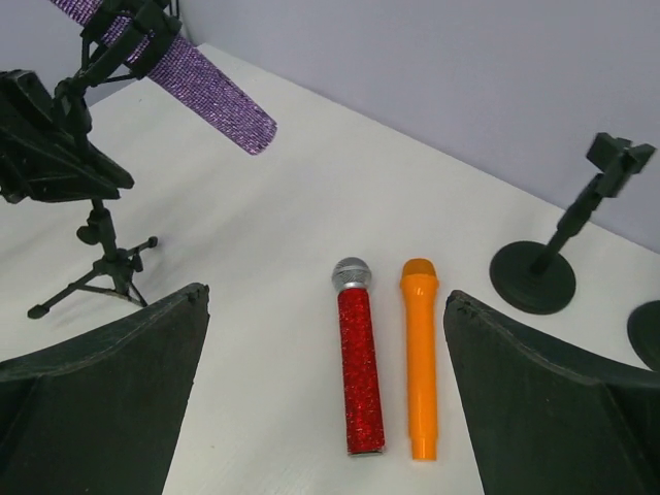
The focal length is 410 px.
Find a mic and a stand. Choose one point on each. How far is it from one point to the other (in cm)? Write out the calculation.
Mic: at (352, 275), depth ≈ 49.7 cm
Stand: at (532, 277), depth ≈ 52.4 cm
Gap in the image plane ≈ 23.7 cm
Depth gap = 52.4 − 49.7 = 2.7 cm
Straight-line distance = √(gap in the image plane² + depth gap²) = √(23.7² + 2.7²) = 23.9 cm
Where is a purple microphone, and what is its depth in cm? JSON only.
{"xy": [184, 72], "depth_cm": 28.4}
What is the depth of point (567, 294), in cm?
51.2
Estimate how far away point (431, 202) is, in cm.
62.4
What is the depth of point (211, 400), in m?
0.457
